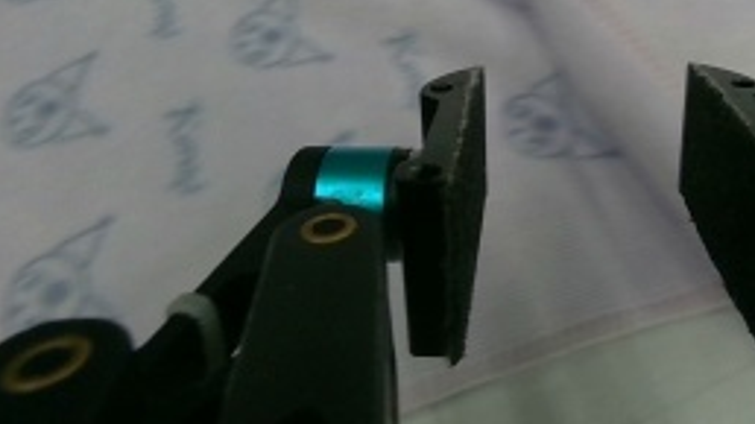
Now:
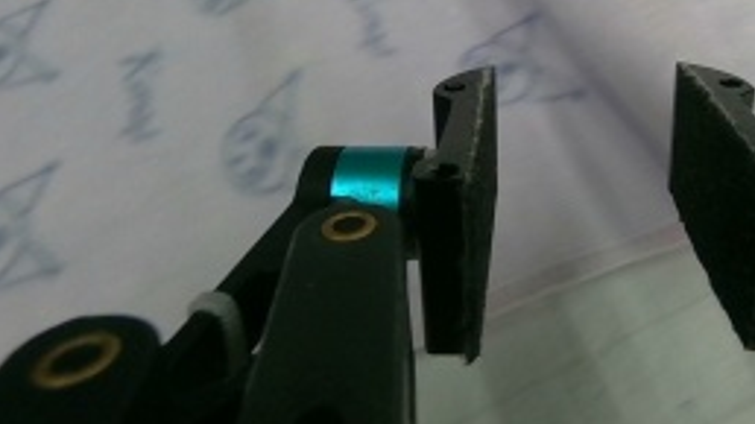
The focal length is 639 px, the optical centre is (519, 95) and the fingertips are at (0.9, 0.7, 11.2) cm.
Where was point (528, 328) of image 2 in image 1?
[553, 391]
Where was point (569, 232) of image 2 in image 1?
[593, 295]
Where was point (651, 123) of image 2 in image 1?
[669, 192]
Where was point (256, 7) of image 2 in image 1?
[293, 64]
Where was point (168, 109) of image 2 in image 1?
[213, 162]
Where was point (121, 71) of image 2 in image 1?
[167, 124]
